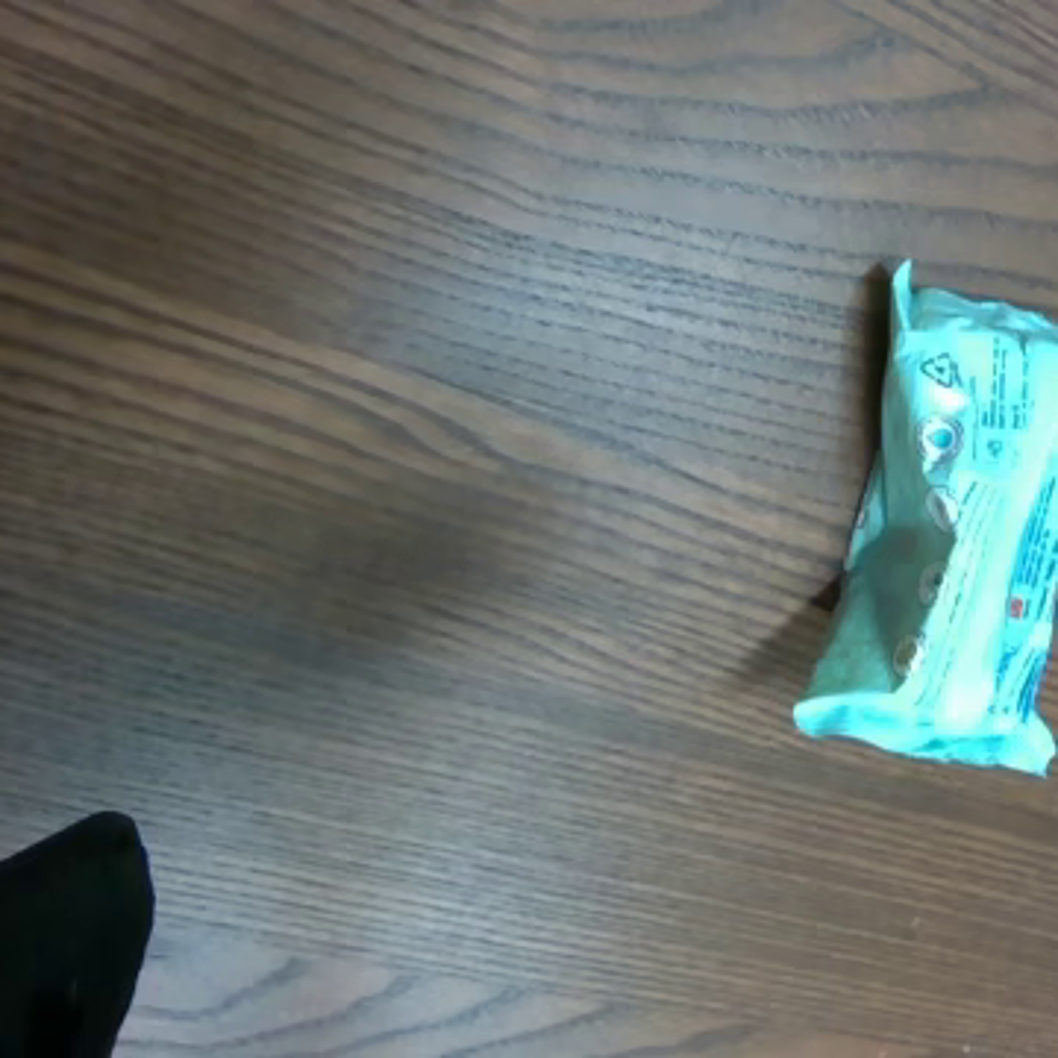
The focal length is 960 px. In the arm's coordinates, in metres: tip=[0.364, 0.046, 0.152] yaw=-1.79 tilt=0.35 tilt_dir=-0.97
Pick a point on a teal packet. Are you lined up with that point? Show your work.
Teal packet: at (1012, 398)
Spot straight below the gripper: (481, 540)
Gap right in the image ≈ 0.131 m
Gap up in the image ≈ 0.038 m
Image right, in the arm's axes = (cos(yaw), sin(yaw)) = (cos(-1.79), sin(-1.79)) = (-0.217, -0.976)
Image up, in the arm's axes = (-sin(yaw), cos(yaw)) = (0.976, -0.217)
Move = gap right × image right + gap up × image up = 0.131 × (-0.217, -0.976) + 0.038 × (0.976, -0.217) = (0.009, -0.136) m
Target = tip + move = (0.364, 0.046) + (0.009, -0.136) = (0.373, -0.090) m
Length of the move = √(0.009² + (-0.136)²) = 0.136 m
Lined up (within 0.02 m)? 0.136 ≥ 0.02, so no
